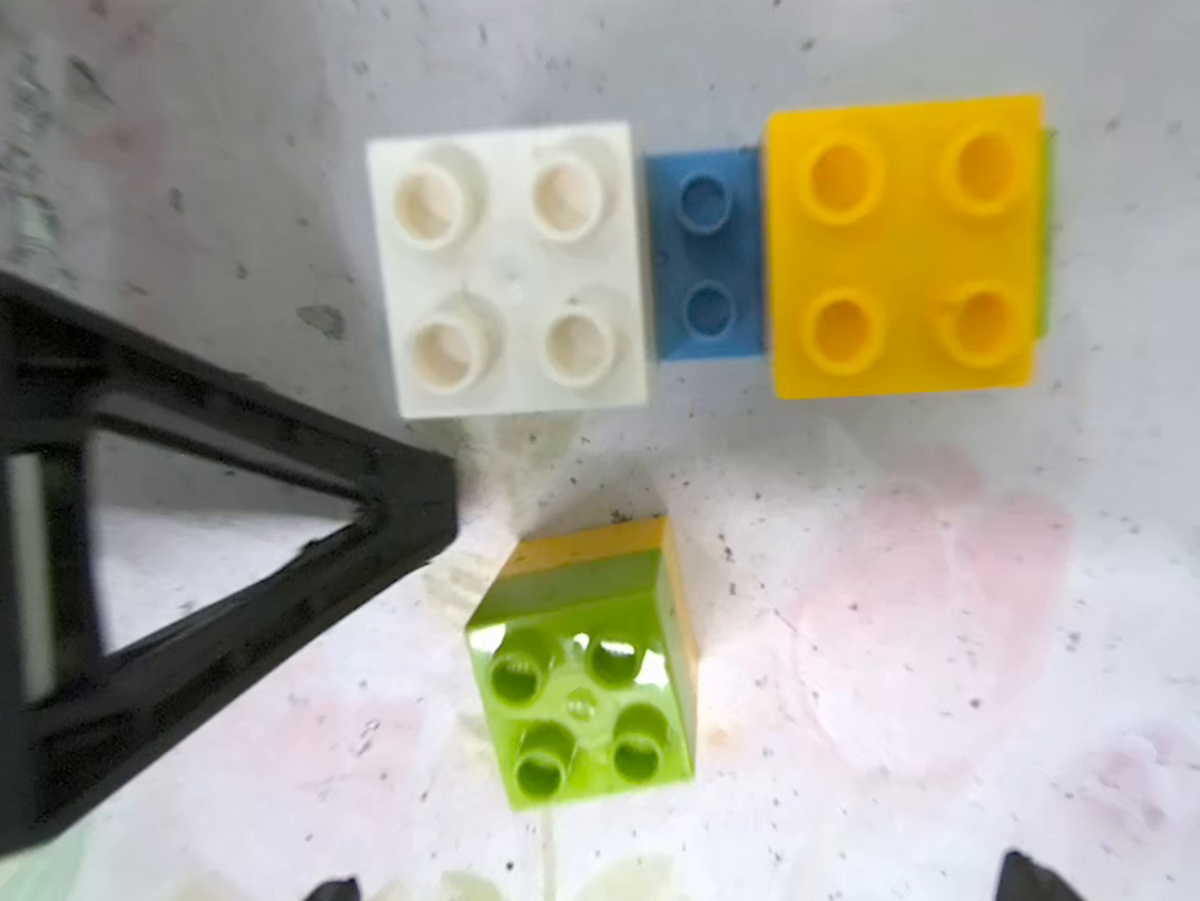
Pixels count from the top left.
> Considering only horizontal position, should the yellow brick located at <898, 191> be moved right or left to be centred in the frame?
left
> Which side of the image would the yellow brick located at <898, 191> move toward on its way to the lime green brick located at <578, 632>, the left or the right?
left
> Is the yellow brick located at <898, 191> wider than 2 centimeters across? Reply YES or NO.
YES
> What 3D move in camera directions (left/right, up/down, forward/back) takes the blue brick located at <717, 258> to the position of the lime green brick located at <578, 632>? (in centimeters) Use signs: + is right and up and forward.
-2.1, -5.1, +1.7
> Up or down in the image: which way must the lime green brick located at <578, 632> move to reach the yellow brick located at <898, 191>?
up
